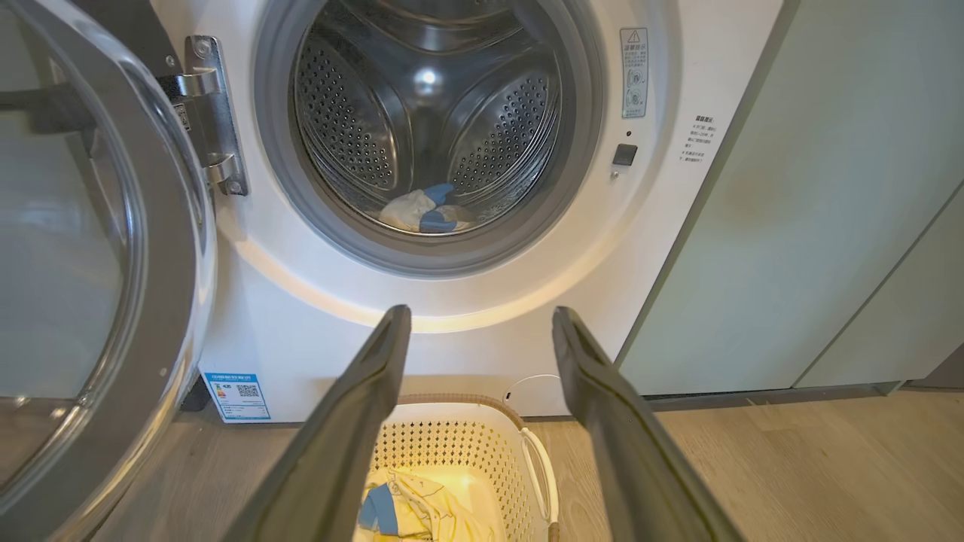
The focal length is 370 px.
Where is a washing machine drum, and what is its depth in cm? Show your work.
Position in the image: (433, 95)
Opposite edges: (292, 137), (575, 137)
Apparent span = 575 - 292 = 283 px
Physical span: about 28.0 cm
Distance from the camera = focal length * physical span / apparent span = 370 * 28.0 / 283 = 36.6 cm
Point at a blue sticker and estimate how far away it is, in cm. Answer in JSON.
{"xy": [236, 388], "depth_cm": 48.8}
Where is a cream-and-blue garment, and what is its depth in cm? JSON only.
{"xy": [413, 510], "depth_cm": 43.7}
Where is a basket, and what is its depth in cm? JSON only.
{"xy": [453, 437], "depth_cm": 51.8}
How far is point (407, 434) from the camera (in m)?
0.501
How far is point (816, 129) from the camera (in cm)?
38.2
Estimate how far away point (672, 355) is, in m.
0.570
